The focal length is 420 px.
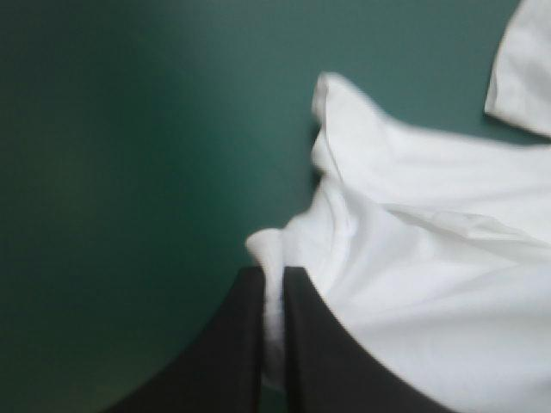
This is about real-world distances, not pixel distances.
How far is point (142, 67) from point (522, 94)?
26.9 cm

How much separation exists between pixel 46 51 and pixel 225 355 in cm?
32.6

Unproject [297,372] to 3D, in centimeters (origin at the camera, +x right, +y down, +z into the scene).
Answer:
(0.4, 3.3, 7.5)

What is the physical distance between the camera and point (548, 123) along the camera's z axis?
28.8 centimetres

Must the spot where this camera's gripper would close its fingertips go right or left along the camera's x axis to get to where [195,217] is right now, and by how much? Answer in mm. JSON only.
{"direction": "left", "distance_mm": 54}

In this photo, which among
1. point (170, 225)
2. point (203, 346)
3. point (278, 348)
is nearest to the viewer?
point (203, 346)

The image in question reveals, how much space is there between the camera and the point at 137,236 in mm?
287

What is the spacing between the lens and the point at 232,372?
6.9 cm

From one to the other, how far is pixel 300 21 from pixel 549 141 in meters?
0.192

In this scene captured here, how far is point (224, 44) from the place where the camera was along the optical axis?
1.038 feet

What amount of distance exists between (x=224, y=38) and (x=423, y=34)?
146 millimetres

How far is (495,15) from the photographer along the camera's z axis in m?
0.314

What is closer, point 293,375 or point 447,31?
point 293,375

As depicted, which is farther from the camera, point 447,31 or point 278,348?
point 447,31

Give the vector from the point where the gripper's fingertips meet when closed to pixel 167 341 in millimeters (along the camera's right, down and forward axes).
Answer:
(-68, 68, 152)

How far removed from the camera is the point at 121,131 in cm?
30.5

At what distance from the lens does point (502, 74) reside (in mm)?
300

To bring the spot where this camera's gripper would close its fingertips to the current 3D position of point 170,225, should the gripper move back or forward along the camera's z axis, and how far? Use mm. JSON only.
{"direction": "forward", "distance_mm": 167}

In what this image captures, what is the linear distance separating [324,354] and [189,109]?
0.841 ft

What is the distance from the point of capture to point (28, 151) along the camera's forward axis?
306 mm

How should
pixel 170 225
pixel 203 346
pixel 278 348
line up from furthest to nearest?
pixel 170 225 → pixel 278 348 → pixel 203 346

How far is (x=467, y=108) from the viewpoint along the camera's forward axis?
297mm

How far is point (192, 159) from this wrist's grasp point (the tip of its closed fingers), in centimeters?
19.4

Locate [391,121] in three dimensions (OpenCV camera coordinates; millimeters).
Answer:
(82, -44, 294)

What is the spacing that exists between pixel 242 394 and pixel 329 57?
28.1 centimetres

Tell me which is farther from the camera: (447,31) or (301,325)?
(447,31)

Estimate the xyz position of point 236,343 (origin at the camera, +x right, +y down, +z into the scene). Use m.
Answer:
(-0.007, 0.029, 0.078)
